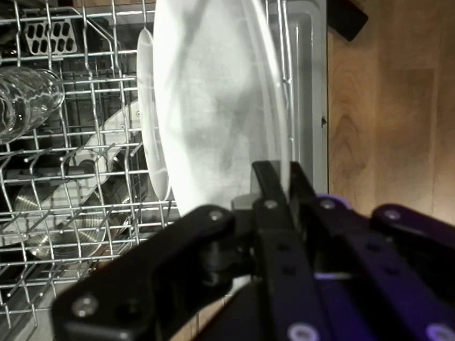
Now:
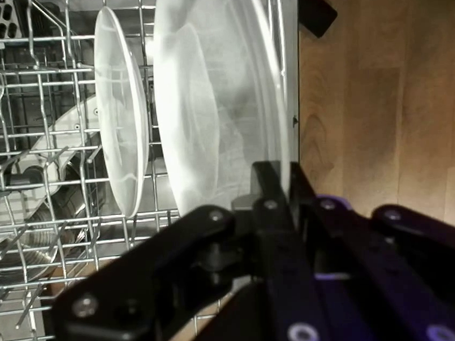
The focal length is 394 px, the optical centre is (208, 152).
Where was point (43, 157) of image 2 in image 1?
[94, 152]
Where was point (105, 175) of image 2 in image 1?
[145, 167]
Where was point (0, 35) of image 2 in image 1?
[60, 48]
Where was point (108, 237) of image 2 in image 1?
[149, 221]
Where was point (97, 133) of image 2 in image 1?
[139, 132]
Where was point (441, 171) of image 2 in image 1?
out of view
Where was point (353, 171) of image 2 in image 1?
[386, 170]
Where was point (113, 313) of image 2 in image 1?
on the gripper
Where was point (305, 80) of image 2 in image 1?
[338, 82]
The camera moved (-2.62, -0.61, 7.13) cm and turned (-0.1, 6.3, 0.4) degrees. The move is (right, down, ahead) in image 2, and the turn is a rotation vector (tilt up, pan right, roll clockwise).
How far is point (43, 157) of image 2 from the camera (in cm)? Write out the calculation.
Match in image 1: (94, 152)
Lens distortion: small
Without the rotation = (94, 152) rotated by (0.1, -6.3, -0.4) degrees = (45, 152)
Shift in y = 152 - 157 = -5 px, too small to triangulate
Depth by eye ≈ 49.2 cm
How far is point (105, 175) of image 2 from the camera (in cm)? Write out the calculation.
Match in image 1: (145, 167)
Lens distortion: small
Without the rotation = (145, 167) rotated by (0.1, -6.3, -0.4) degrees = (100, 167)
Shift in y = 167 - 175 = -8 px, too small to triangulate
Depth by eye ≈ 50.2 cm
